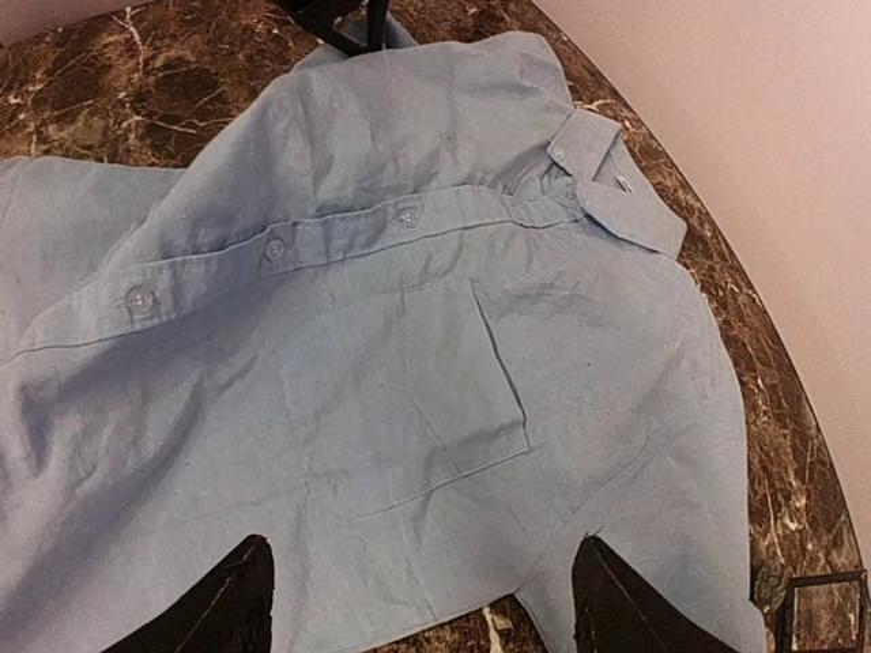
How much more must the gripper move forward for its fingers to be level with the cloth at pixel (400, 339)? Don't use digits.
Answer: Eighteen centimetres
